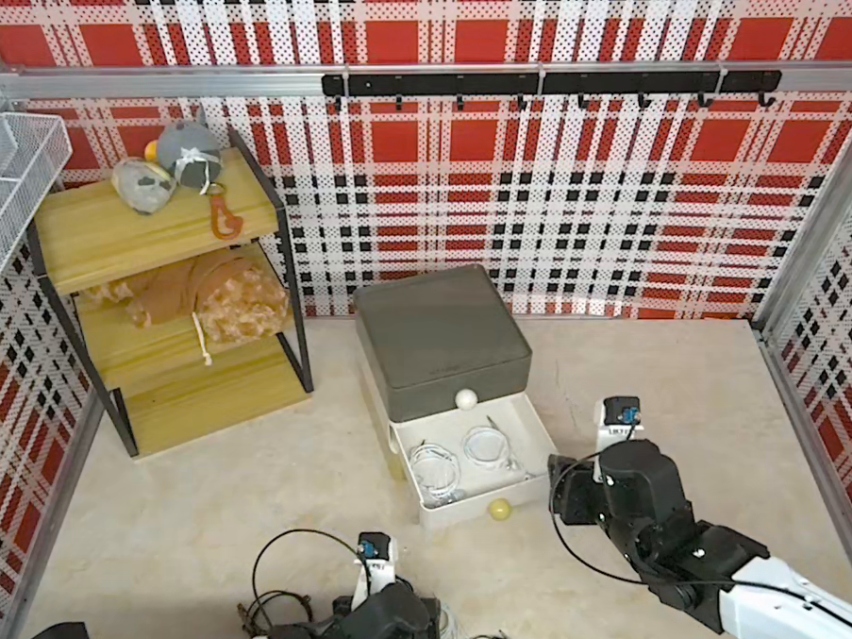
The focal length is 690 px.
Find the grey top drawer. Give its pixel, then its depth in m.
(437, 339), 0.923 m
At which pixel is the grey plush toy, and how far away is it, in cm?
(191, 150), 87.6 cm
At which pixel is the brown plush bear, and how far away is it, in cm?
(235, 295), 90.1 cm
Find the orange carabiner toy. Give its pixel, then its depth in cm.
(225, 225), 87.1 cm
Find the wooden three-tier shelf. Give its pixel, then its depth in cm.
(186, 306), 92.3 cm
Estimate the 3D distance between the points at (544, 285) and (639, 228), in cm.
19.1
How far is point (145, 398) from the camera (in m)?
1.126
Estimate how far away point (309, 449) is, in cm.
107.1
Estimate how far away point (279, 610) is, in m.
0.913
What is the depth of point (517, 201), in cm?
110.5
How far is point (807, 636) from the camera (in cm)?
51.3
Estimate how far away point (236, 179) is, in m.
0.969
